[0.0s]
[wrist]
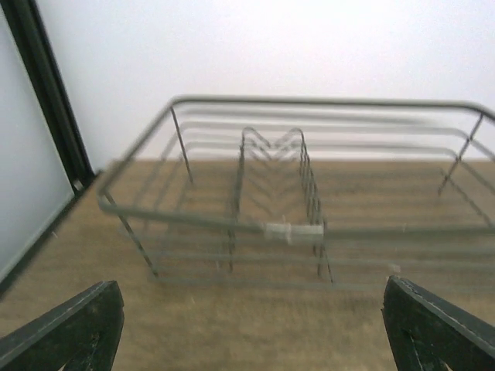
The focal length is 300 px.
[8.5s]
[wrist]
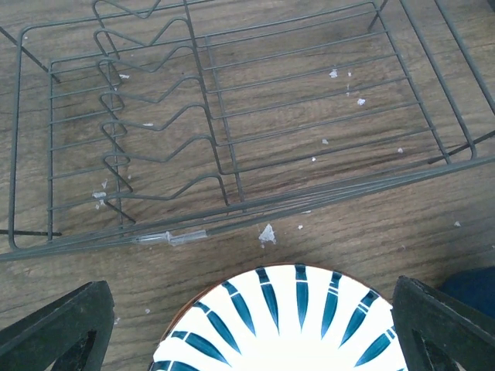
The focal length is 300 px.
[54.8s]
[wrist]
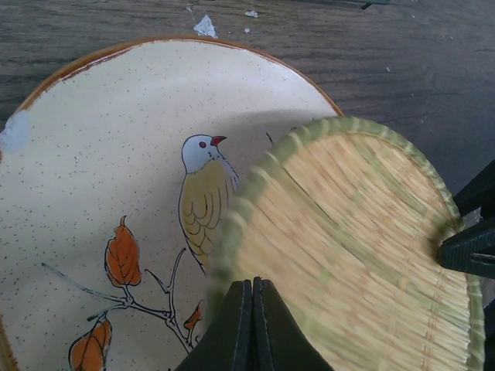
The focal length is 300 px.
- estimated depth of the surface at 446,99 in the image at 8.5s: 32.2 cm
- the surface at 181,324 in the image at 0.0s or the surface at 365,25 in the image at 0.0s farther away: The surface at 365,25 in the image at 0.0s
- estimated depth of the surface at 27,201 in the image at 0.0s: 40.5 cm
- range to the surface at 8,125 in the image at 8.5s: 31.5 cm
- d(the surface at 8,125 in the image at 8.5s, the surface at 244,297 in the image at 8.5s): 30.4 cm
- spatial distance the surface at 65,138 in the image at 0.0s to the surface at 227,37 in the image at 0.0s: 28.7 cm
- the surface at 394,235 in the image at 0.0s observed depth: 19.7 cm
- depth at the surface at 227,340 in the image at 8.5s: 21.3 cm
